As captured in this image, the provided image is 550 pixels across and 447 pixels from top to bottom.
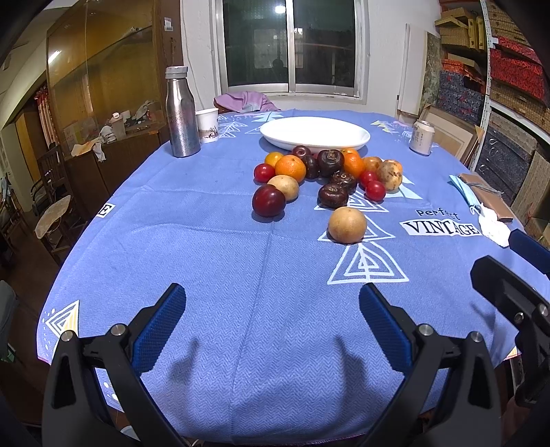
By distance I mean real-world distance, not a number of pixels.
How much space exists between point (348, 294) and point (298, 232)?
0.312 ft

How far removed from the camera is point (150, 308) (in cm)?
7.8

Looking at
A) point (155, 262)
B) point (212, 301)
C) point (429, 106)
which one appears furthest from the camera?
point (429, 106)

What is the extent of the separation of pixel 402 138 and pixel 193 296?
690 millimetres

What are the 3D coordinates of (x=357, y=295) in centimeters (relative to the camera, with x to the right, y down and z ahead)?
(7.6, 6.1, 17.0)

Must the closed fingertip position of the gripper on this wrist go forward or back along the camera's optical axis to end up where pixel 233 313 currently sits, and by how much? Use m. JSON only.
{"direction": "forward", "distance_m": 0.034}

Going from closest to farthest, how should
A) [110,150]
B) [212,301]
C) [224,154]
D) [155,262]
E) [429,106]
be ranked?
1. [212,301]
2. [155,262]
3. [224,154]
4. [110,150]
5. [429,106]

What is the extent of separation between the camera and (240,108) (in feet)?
3.843

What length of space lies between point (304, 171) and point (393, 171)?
0.477 ft

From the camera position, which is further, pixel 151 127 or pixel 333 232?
pixel 151 127

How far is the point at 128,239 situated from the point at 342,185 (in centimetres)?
30.6

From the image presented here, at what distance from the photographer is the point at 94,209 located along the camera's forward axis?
126.5 centimetres

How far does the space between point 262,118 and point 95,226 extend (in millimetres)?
594

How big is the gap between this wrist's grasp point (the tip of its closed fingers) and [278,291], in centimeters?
5.6

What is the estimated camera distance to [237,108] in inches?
46.03

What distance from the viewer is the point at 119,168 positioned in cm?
109.0

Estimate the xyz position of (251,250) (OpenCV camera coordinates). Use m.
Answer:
(-0.021, 0.025, 0.219)

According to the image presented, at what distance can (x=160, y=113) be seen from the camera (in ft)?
3.450

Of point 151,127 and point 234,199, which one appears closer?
point 234,199

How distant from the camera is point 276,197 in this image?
0.245 m

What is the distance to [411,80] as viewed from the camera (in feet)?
3.588

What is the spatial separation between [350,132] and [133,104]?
1.561m

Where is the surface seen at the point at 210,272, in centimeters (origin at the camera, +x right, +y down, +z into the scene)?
(-6.0, 4.5, 19.8)

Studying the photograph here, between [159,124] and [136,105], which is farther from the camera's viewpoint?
[136,105]

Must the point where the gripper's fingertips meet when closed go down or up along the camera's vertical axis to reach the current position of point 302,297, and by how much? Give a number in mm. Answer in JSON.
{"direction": "down", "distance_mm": 27}

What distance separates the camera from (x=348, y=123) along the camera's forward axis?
0.491m

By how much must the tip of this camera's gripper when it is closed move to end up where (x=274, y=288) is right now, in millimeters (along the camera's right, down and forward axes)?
(2, 21, 53)
